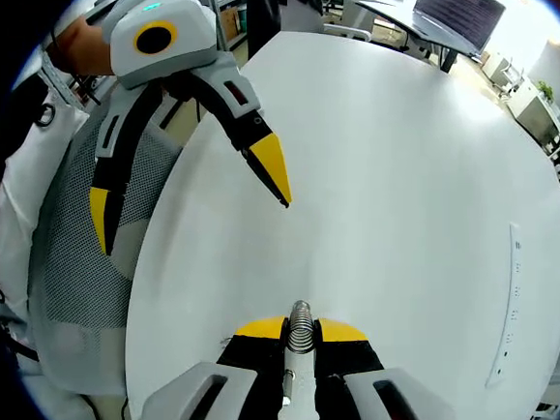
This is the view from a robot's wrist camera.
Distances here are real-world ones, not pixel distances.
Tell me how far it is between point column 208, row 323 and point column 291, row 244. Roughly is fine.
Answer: It's about 13 centimeters.
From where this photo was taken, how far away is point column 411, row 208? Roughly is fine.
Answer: It's roughly 22 centimeters from the lens.
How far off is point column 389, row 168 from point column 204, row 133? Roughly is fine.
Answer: Best guess: 27 centimeters.
